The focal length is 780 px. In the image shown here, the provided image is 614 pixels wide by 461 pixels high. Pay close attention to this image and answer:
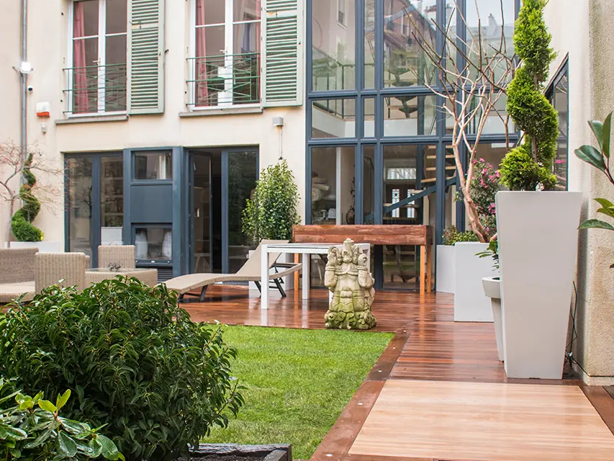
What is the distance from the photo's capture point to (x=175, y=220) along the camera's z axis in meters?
12.6

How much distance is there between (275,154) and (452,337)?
20.6 feet

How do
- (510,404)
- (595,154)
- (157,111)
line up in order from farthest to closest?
(157,111), (510,404), (595,154)

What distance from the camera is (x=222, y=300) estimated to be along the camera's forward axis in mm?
10332

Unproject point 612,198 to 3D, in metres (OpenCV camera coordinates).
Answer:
(1.77, -0.18, 4.56)

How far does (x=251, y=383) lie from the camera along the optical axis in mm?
4582

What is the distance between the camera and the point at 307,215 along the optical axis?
11967 millimetres

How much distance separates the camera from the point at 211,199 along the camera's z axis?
42.3ft

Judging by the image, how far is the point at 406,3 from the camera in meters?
11.8

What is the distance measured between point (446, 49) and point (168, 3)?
4604 millimetres

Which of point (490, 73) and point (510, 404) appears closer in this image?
point (510, 404)

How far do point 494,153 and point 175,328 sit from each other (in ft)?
31.6

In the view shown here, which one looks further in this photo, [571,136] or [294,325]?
[294,325]

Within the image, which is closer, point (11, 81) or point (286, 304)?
point (286, 304)

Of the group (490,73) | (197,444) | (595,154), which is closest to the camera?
(595,154)

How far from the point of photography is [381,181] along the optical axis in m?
11.9

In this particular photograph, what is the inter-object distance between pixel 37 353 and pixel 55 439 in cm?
50

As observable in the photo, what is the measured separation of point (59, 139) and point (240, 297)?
487cm

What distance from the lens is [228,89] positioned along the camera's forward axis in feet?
41.4

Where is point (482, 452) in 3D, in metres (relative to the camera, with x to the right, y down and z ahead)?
(0.68, 0.86, 3.00)

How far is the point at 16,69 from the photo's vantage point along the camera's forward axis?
13325 millimetres

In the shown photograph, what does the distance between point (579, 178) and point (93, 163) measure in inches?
390

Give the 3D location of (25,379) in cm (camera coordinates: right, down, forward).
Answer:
(-80, 42, 219)
